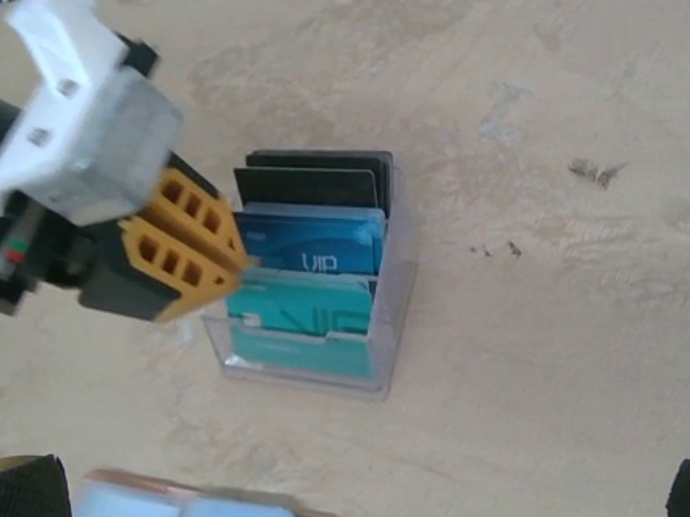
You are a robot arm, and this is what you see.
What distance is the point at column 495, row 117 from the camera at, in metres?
I'd estimate 0.436 m.

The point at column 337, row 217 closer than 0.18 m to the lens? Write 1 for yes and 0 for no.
0

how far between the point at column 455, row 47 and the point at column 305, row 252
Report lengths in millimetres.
Around 237 mm.

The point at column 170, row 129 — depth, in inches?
Somewhere near 8.3 in.

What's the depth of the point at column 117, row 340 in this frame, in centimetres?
The depth is 42.1 cm.

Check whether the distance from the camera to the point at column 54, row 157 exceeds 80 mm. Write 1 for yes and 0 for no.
1

